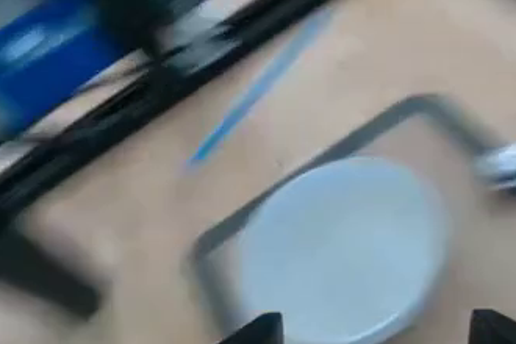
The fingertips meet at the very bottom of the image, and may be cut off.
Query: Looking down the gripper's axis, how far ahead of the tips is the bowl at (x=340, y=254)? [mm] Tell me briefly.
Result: Roughly 300 mm ahead of the tips.
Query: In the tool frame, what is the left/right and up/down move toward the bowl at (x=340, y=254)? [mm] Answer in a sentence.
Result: It's 1 mm right and 102 mm down in the gripper's frame.
